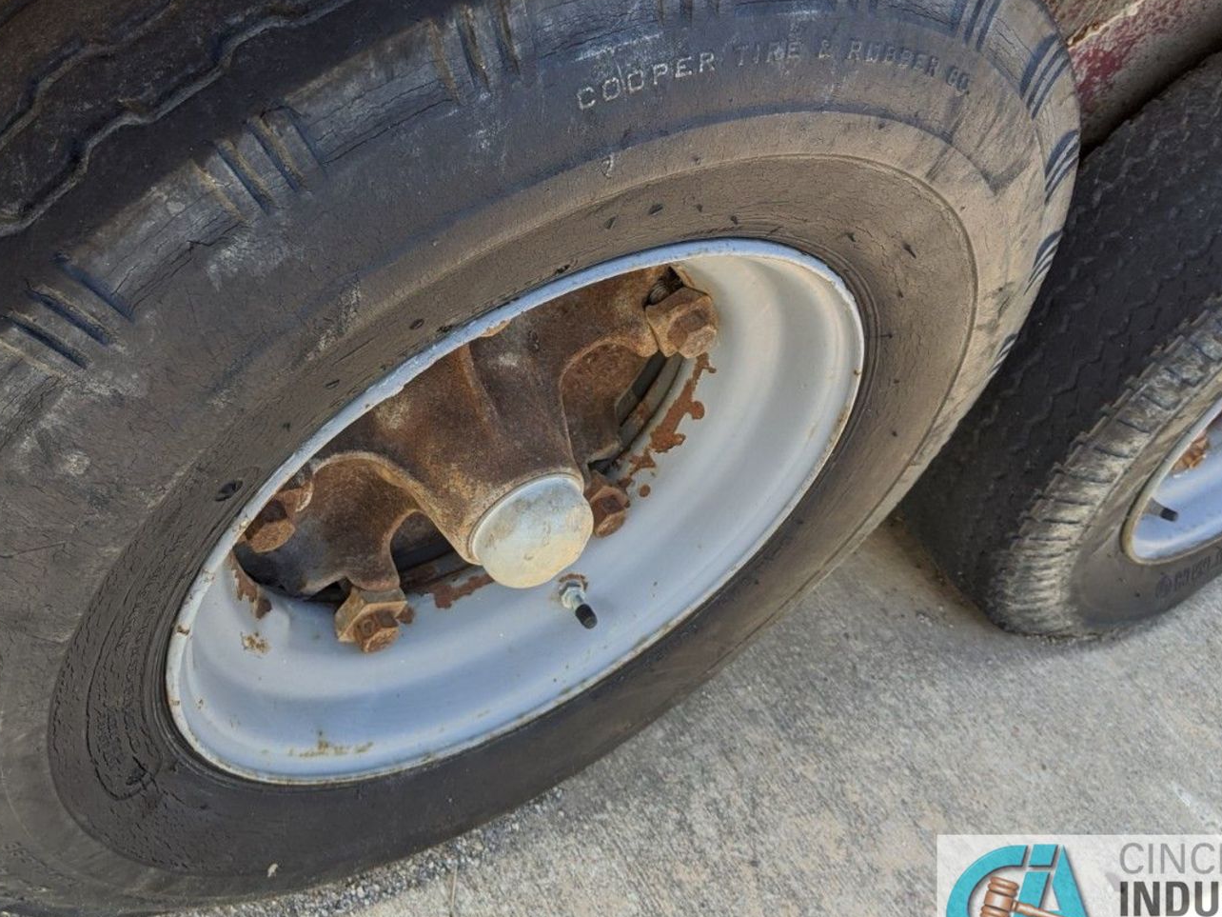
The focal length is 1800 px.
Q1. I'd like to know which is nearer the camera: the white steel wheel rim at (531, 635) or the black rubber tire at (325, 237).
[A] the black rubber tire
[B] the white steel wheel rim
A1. A

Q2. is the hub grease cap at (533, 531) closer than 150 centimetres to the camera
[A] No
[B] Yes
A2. B

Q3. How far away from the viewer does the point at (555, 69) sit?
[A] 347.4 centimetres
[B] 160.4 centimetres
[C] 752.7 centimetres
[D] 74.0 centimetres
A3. D

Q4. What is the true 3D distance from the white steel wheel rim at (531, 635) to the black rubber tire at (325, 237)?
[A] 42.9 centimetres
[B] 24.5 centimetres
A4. A

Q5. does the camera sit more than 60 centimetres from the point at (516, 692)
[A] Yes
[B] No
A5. A

